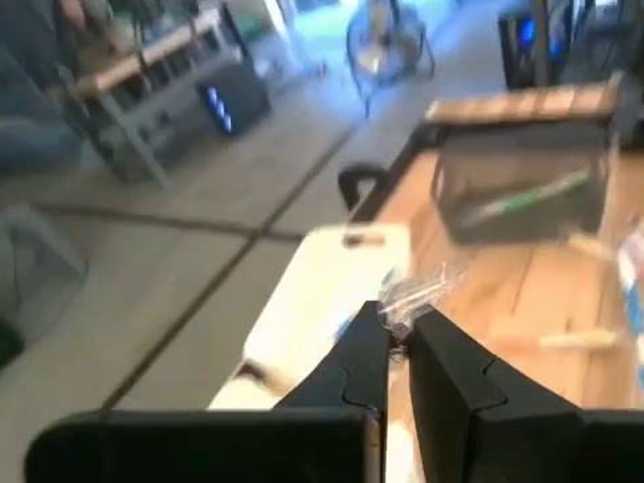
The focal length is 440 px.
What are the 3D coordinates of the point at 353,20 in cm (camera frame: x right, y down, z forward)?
(24.4, -166.7, 327.6)

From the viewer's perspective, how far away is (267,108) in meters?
3.892

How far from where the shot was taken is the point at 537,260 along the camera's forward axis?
1.597 ft

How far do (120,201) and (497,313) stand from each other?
3652 mm

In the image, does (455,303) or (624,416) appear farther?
(455,303)

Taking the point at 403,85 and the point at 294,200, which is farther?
the point at 403,85

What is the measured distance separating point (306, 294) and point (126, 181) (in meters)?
3.785

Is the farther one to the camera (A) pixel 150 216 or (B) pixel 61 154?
(B) pixel 61 154

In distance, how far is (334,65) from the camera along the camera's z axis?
4203mm

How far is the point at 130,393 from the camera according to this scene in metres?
1.899

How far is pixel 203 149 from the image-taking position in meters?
3.826

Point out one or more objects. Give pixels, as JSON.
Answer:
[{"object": "wrapped toothbrush", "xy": [409, 290]}]

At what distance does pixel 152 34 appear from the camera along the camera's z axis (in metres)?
3.600

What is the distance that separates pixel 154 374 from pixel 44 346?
914mm

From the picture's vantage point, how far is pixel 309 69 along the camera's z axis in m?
4.401

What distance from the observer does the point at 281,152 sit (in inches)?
126.32

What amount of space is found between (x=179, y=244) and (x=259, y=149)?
3.443 ft

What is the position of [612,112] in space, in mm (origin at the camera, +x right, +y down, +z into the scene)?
(445, -199, 624)
